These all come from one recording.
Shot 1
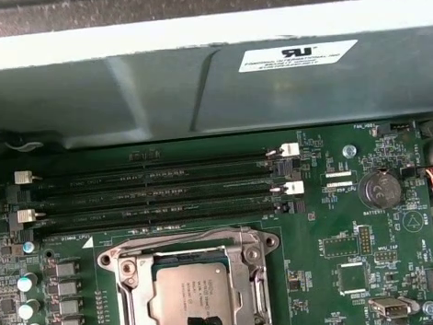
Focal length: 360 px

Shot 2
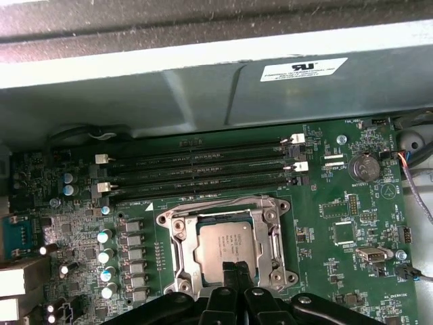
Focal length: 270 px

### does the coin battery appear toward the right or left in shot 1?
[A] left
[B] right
[B]

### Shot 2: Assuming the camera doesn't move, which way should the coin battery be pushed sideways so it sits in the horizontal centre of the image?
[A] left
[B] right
[A]

